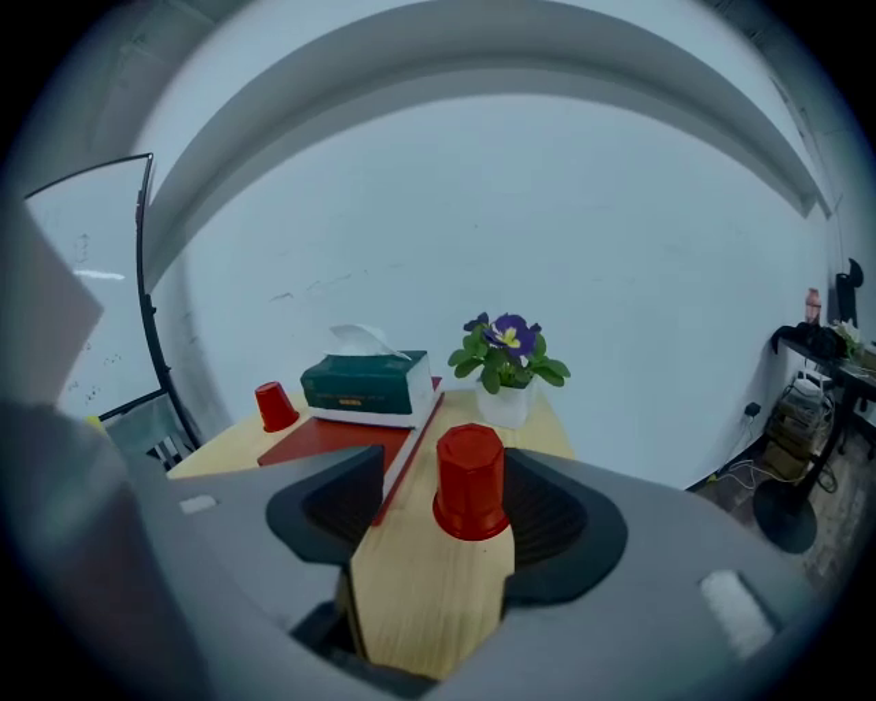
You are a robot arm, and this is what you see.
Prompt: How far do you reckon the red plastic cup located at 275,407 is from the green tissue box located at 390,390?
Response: 10.0 inches

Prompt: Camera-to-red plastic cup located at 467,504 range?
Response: 4.9 inches

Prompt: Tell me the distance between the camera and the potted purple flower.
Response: 7.9 inches

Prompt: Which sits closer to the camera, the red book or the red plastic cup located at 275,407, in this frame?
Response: the red book

